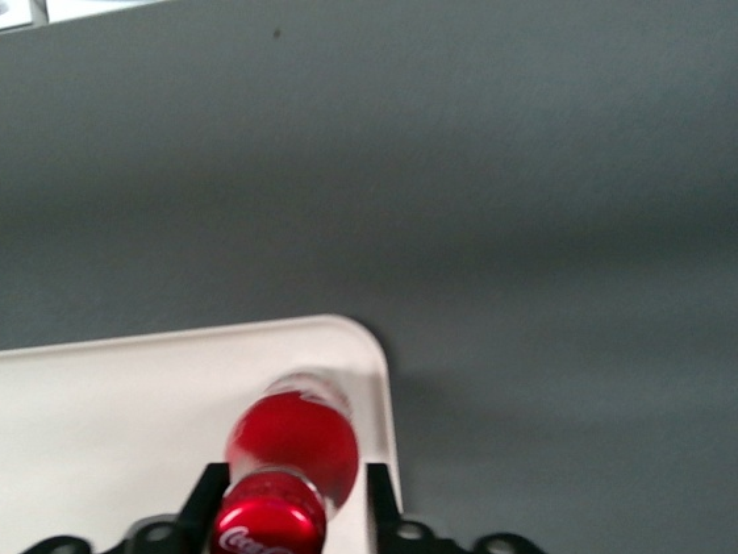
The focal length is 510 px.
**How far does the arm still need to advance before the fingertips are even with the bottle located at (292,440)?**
0.6 inches

